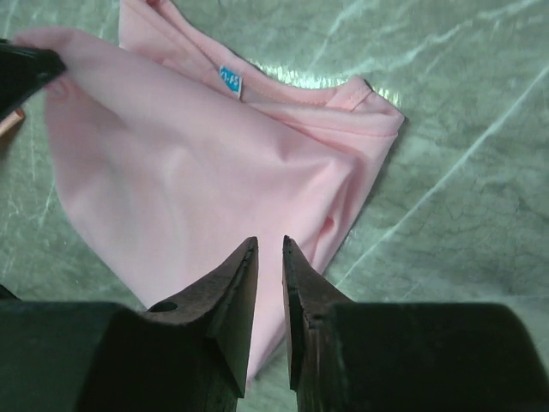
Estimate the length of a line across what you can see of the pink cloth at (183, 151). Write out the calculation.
Actual size ~ 21.5 cm
Opposite edges: (62, 75), (337, 248)
Apparent size = sqrt((337 - 62)**2 + (248 - 75)**2) = 325 px
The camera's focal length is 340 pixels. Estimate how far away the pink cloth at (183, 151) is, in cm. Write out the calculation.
Depth = focal length * actual size / apparent size = 340 * 21.5 / 325 = 22.5 cm
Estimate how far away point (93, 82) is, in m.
0.215
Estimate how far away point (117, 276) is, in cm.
30.2
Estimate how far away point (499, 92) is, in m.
0.170
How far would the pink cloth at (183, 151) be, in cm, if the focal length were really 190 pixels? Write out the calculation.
Depth = focal length * actual size / apparent size = 190 * 21.5 / 325 = 12.6 cm
